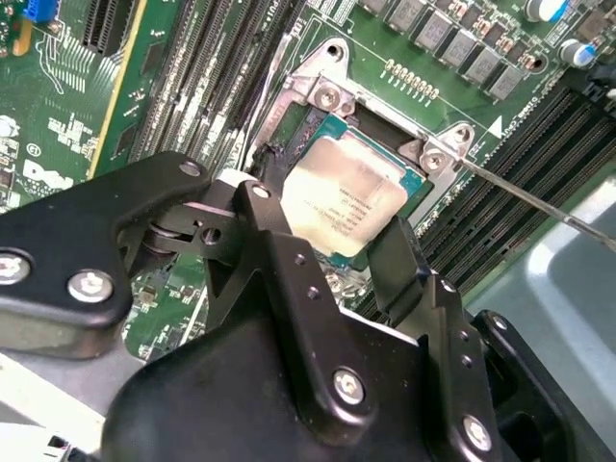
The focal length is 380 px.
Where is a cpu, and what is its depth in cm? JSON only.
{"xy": [342, 187], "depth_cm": 14.4}
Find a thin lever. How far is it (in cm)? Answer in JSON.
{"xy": [539, 202], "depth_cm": 15.2}
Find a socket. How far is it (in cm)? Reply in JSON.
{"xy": [328, 95], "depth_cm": 13.0}
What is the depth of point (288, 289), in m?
0.077
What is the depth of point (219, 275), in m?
0.115
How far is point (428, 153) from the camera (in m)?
0.139
